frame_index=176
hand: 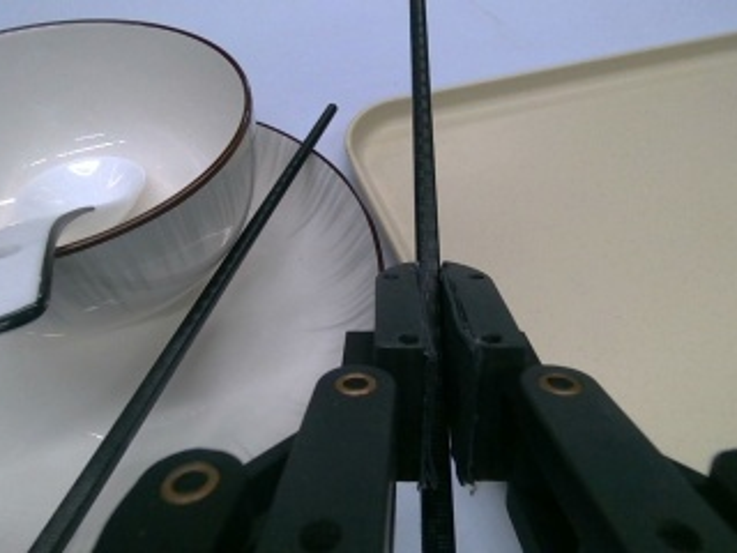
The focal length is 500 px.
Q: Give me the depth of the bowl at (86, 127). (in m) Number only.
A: 0.187
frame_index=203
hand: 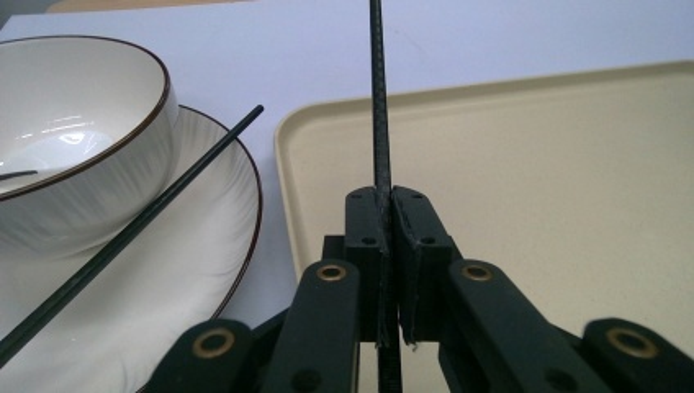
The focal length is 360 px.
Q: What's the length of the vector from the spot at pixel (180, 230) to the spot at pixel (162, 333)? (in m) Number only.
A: 0.053
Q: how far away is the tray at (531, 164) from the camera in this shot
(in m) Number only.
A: 0.225
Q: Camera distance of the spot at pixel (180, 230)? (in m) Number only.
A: 0.181
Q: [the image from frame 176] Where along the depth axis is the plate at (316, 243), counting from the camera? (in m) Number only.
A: 0.196
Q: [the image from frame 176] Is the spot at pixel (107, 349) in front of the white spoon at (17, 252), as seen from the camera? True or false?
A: false
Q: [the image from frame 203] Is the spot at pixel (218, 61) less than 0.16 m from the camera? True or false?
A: false
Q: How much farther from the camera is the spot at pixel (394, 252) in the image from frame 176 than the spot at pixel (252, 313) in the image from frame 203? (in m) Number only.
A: 0.035
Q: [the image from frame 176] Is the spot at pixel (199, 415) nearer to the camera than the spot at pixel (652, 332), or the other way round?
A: spot at pixel (199, 415)
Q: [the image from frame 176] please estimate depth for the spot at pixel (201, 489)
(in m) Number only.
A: 0.056
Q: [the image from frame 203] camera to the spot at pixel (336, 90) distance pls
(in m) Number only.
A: 0.274
